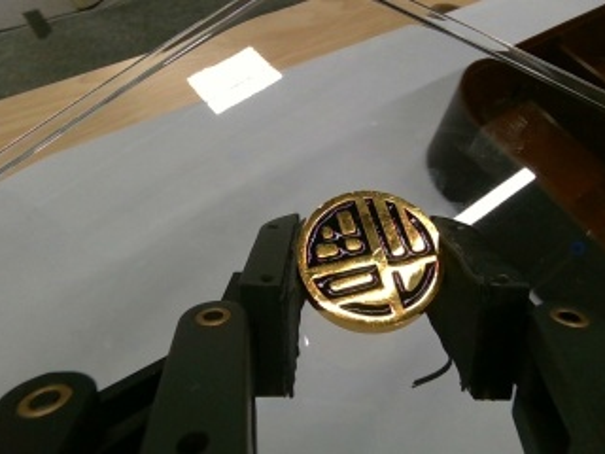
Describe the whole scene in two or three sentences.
A black two-fingered gripper holds a round, gold object with a dark geometric pattern on its face. Below it is a pale grey surface with bright reflections, and a dark brown object with a rounded corner sits at the right. A strip of light wood and some dark flooring can be seen toward the top left.
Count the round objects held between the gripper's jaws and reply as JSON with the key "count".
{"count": 1}
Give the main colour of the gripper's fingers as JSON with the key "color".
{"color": "black"}
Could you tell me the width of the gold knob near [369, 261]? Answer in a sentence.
The real-world width of the gold knob near [369, 261] is close to 3.0 centimeters.
